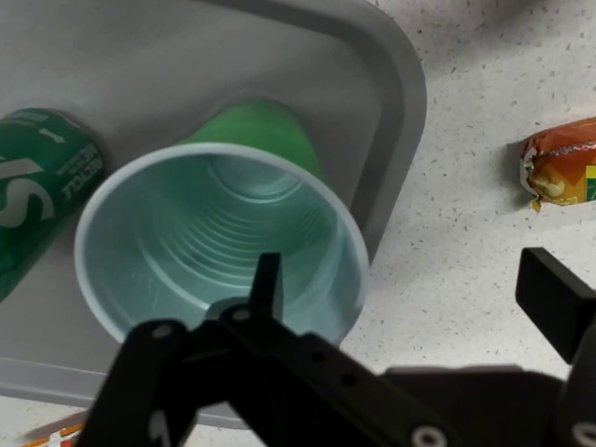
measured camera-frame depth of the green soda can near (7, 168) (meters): 0.186
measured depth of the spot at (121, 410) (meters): 0.083
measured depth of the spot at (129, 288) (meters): 0.166
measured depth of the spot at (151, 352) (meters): 0.100
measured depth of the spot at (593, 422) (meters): 0.069
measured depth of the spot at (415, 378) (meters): 0.091
